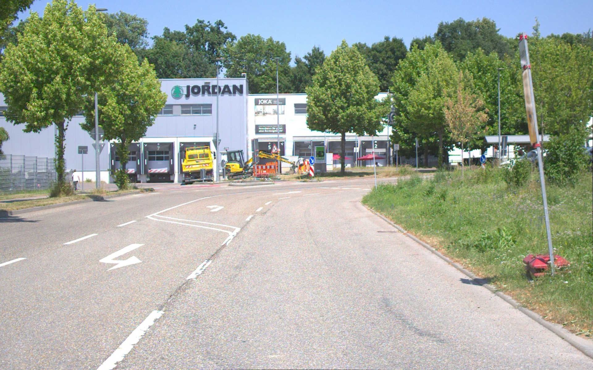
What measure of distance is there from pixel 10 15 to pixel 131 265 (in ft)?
36.3

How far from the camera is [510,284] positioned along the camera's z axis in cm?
1291

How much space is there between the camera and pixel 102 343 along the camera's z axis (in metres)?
8.89

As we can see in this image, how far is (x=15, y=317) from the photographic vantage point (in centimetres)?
1042

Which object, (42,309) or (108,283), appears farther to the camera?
(108,283)

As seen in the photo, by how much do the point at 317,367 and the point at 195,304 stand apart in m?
3.84

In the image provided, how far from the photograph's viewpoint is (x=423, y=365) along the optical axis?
8.09 metres

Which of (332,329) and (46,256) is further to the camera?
(46,256)

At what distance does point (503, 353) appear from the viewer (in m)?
8.54

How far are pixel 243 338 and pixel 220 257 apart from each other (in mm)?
8057

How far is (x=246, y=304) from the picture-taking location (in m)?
11.4

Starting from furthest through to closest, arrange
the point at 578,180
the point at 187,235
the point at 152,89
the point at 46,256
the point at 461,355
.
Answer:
the point at 152,89
the point at 578,180
the point at 187,235
the point at 46,256
the point at 461,355

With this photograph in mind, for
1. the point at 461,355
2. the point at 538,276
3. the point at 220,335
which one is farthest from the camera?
the point at 538,276

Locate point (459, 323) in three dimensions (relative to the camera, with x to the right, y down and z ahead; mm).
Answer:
(1590, 1367, 10219)

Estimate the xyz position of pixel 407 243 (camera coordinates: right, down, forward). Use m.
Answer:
(2.20, 1.20, 20.57)

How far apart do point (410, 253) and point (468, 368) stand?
10287 millimetres

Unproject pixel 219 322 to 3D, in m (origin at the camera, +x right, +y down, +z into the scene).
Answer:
(-0.72, 1.34, 10.08)

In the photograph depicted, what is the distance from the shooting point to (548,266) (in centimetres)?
1244

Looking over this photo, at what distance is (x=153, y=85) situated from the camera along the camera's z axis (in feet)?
181

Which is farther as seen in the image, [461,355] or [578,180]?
[578,180]

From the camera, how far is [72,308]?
11.0 m

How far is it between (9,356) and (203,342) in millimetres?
1648

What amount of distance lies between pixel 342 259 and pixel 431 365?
354 inches
